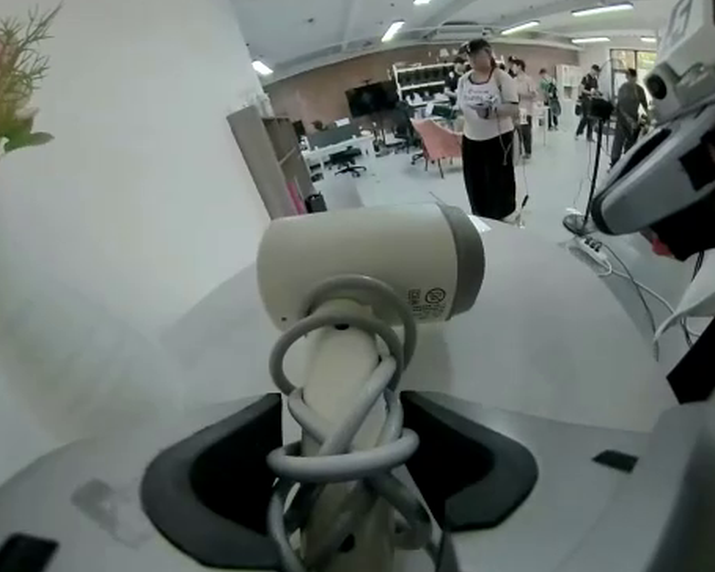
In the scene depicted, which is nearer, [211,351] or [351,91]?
[211,351]

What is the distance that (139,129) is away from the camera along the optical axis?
0.318 m

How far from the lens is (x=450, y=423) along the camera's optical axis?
0.078 m

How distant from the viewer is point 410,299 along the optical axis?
0.406ft

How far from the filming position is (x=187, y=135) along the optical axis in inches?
19.27

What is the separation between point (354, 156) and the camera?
13.040 feet

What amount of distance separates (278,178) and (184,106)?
497mm

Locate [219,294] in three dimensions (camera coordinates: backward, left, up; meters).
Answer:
(-0.254, 0.163, -0.011)

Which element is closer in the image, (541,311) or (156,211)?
(541,311)

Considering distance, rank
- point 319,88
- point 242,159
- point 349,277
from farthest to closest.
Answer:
1. point 319,88
2. point 242,159
3. point 349,277

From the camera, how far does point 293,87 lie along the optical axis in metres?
3.805

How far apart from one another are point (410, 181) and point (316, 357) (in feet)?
11.812

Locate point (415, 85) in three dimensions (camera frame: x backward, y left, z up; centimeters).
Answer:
(-392.6, -126.4, 404.2)

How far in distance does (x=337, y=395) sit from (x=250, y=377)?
95 mm

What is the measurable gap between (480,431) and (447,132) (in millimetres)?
3422

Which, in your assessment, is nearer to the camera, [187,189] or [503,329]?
[503,329]

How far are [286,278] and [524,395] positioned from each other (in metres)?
0.148

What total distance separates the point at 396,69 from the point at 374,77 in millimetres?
474

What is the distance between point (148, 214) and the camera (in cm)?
34.6

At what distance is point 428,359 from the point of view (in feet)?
0.486

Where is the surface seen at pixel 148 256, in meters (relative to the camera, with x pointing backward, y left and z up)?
(-0.337, 0.377, 0.052)

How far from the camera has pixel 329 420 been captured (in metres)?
0.091

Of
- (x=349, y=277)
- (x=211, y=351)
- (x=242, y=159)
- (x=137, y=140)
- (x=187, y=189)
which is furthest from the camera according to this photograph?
(x=242, y=159)
